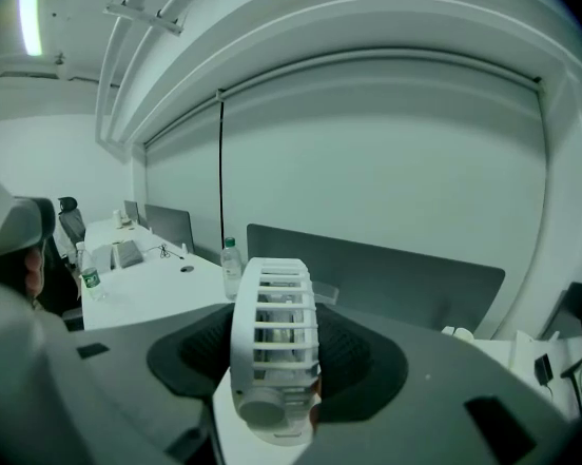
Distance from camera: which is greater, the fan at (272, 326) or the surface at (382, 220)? The surface at (382, 220).
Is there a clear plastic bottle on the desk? Yes, there is.
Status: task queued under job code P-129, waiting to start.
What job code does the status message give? The job code is P-129.
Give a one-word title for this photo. Office
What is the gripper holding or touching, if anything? It is holding a white plastic object with a slatted grille, which looks like a small fan.
